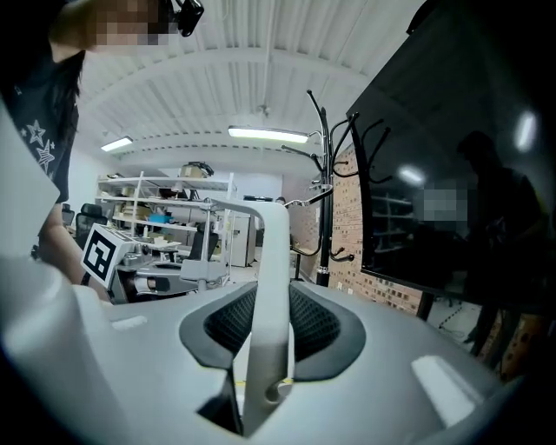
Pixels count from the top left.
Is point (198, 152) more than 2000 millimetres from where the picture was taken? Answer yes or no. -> Yes
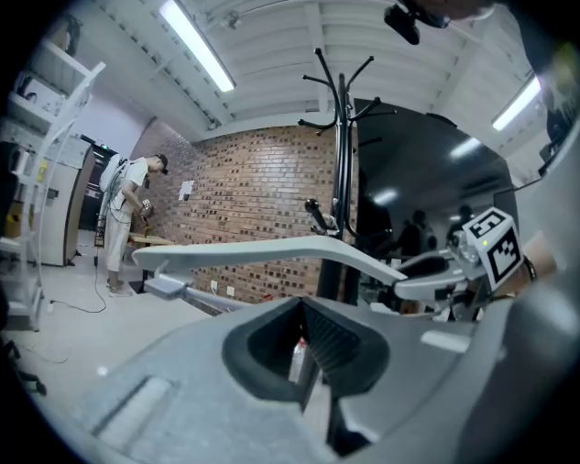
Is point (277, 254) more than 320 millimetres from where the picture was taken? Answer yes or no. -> No
